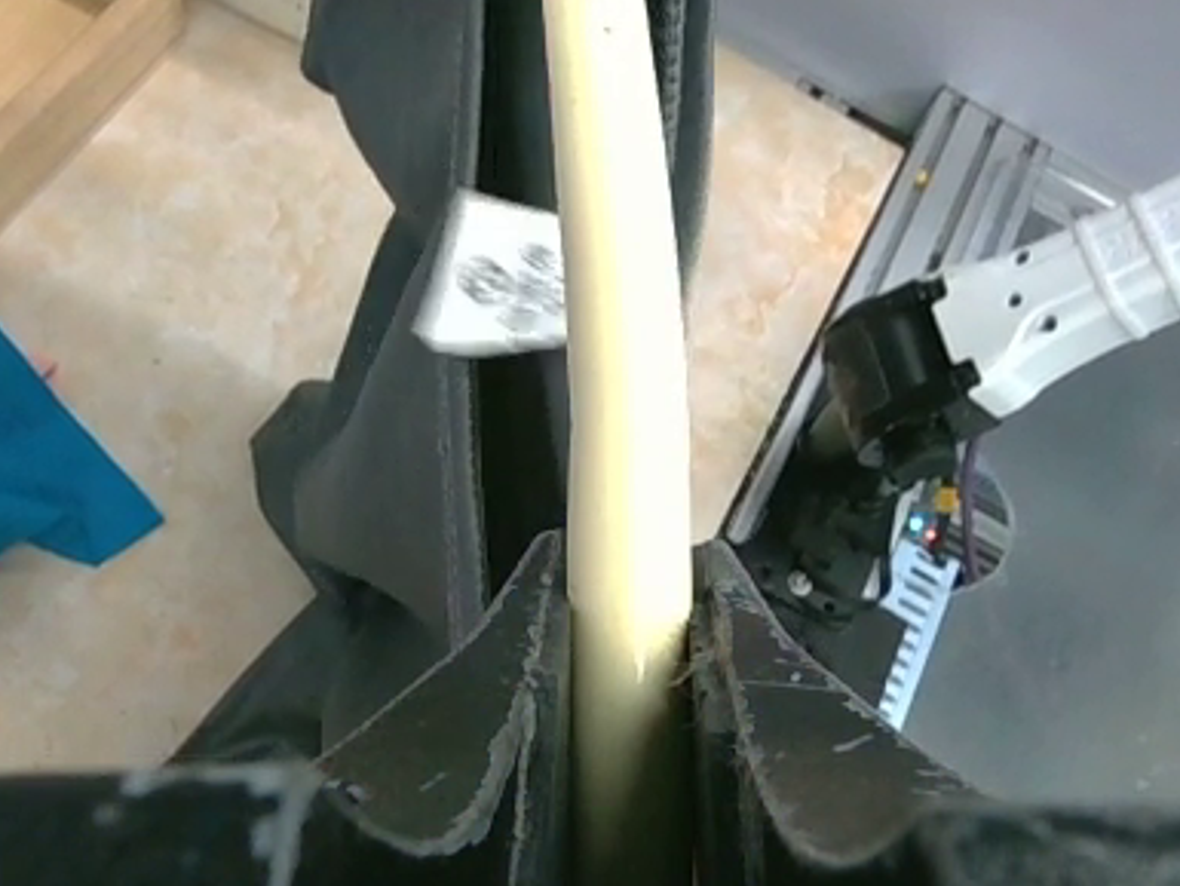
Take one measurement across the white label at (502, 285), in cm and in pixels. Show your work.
Real span: about 2.3 cm
Opposite edges: (484, 357), (523, 208)
Span in the image = sqrt((523 - 484)^2 + (357 - 208)^2) = 154 px
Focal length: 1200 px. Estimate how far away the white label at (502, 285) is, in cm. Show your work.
Distance from the camera = focal length * real span / span in the image = 1200 * 2.3 / 154 = 17.9 cm
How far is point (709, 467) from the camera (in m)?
0.69
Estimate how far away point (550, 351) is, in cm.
18.3
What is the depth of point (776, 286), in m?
0.75
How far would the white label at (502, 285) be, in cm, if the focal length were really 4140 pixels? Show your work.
Distance from the camera = focal length * real span / span in the image = 4140 * 2.3 / 154 = 61.8 cm
